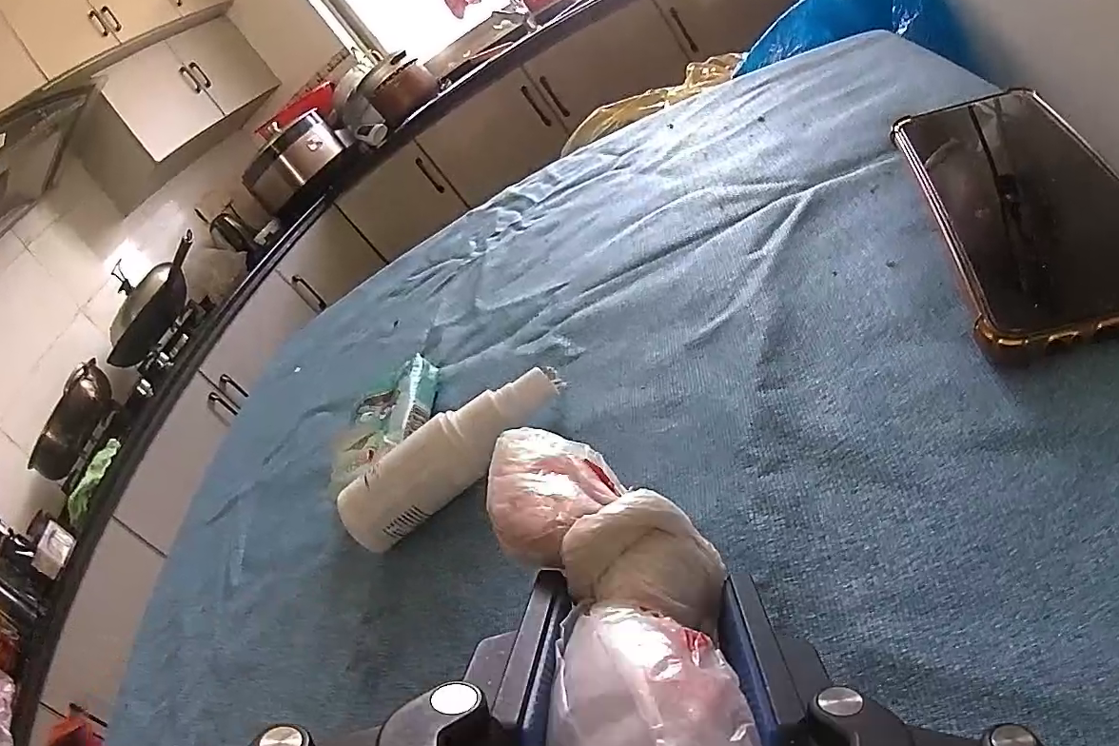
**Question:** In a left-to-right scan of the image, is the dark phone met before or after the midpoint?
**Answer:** after

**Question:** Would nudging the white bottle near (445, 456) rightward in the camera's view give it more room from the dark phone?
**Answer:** no

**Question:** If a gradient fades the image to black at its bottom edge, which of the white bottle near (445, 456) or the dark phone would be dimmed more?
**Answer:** the white bottle

